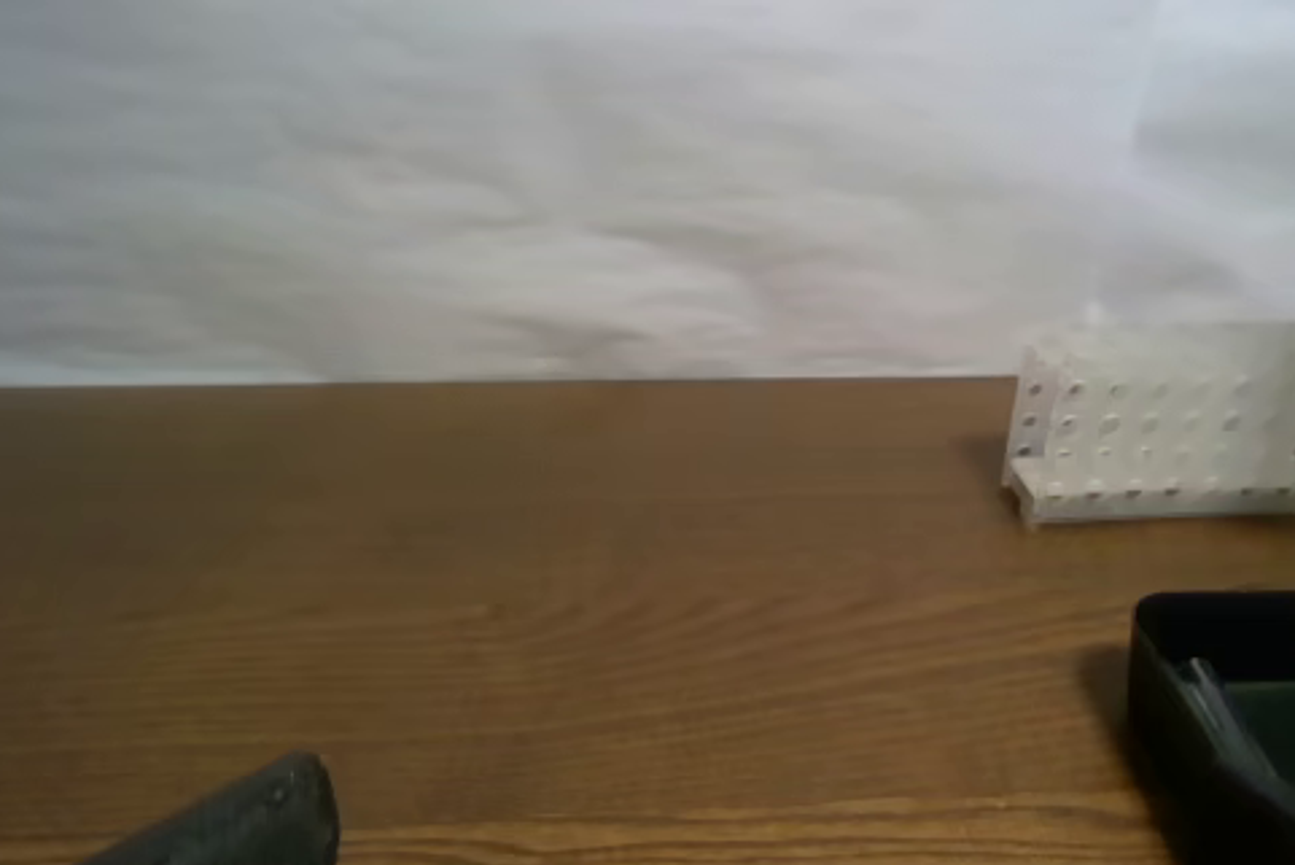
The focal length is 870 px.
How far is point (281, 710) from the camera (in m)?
0.345
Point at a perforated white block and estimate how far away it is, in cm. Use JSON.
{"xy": [1183, 419], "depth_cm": 45.1}
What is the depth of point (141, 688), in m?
0.353
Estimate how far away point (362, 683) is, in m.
0.357
